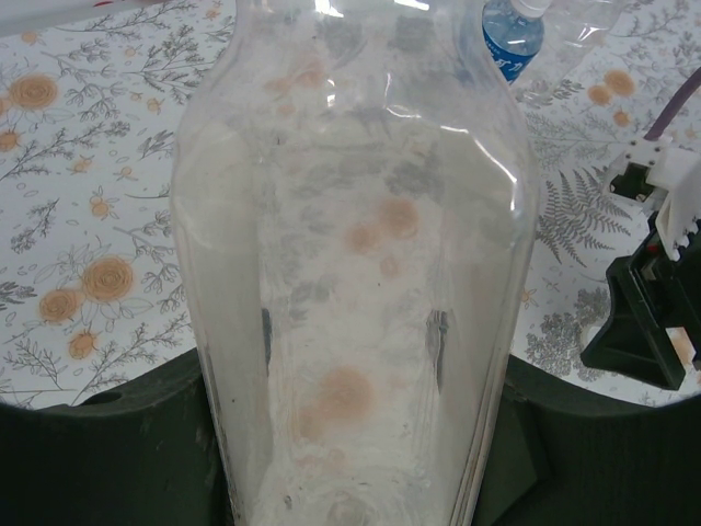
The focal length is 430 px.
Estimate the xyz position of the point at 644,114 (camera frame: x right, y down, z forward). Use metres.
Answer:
(0.364, -0.182, 0.518)

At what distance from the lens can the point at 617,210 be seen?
1.525 ft

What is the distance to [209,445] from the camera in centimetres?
8.7

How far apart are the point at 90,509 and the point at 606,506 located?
6.3cm

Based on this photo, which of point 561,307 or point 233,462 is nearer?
point 233,462

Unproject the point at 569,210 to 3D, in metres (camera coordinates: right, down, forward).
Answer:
(0.238, -0.056, 0.455)

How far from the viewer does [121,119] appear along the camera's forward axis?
406 mm

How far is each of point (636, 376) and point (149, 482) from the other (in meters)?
0.373

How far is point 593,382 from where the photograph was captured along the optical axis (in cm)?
39.8

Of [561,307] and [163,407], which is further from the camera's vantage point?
[561,307]

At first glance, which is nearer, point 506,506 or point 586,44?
point 506,506

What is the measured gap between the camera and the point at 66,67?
41.5cm

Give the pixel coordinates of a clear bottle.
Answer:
(351, 274)

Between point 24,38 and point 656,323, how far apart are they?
0.604 m

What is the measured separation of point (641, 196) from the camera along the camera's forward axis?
27.9 cm

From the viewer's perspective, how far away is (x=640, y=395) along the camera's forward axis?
1.316ft

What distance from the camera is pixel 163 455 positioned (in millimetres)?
66

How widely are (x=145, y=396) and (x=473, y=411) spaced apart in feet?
0.214
